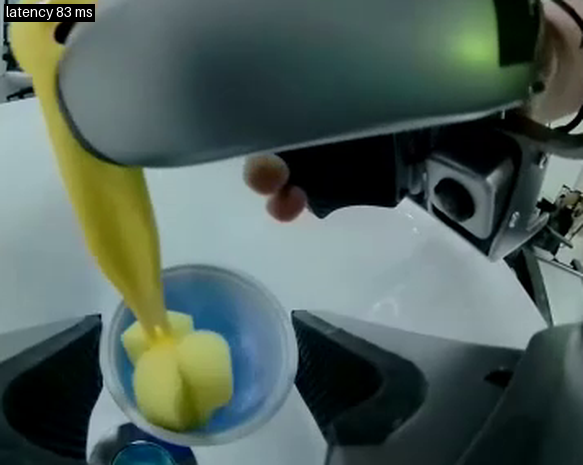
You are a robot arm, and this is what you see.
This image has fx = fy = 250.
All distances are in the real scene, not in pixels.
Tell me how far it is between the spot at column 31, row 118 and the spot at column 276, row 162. approximately 7.3 inches
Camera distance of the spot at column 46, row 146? approximately 4.0 inches
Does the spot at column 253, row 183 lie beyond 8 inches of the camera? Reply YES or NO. NO
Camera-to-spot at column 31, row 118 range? approximately 3.9 inches
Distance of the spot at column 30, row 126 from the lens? approximately 3.8 inches
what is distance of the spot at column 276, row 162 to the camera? approximately 3.6 inches
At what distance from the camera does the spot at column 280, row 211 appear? approximately 4.1 inches
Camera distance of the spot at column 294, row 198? approximately 4.1 inches
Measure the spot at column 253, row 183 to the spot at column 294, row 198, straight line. approximately 0.8 inches
